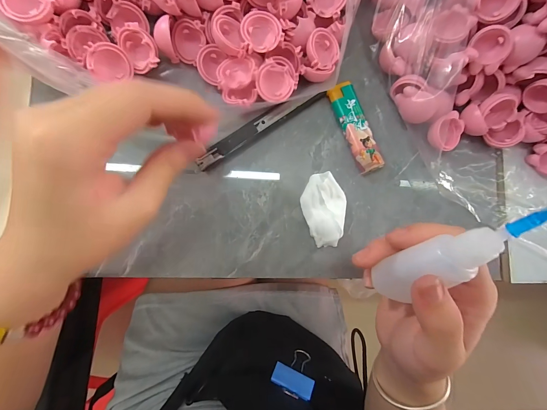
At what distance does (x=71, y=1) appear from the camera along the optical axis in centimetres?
19.2

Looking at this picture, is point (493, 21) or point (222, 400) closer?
point (493, 21)

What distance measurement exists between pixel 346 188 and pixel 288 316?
0.755 ft

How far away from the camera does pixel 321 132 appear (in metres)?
0.237

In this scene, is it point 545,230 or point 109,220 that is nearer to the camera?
point 109,220

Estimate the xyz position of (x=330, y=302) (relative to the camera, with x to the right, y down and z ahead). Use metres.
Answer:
(0.085, 0.146, 0.406)

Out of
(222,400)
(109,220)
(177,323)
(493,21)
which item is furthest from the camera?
(177,323)

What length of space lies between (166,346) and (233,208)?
24.0cm

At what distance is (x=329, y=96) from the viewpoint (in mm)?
233

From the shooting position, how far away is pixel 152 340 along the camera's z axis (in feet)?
1.135

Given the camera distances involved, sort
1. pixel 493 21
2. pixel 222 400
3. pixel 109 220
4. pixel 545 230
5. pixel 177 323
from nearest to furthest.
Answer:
pixel 109 220, pixel 493 21, pixel 545 230, pixel 222 400, pixel 177 323

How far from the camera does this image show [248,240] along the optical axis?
221 millimetres

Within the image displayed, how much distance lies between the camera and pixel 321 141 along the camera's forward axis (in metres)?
0.236

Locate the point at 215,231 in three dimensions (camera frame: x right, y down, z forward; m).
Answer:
(-0.047, 0.021, 0.218)

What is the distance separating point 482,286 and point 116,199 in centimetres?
20.2

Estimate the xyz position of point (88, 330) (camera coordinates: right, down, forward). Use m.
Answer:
(-0.292, 0.199, 0.425)

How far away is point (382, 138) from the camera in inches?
9.62

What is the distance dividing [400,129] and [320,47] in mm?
100

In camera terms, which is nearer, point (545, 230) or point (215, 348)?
point (545, 230)

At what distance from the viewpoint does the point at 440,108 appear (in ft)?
0.760

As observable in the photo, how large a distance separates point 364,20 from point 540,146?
19.6cm

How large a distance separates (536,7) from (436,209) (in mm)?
168

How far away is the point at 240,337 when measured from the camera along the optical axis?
0.330m
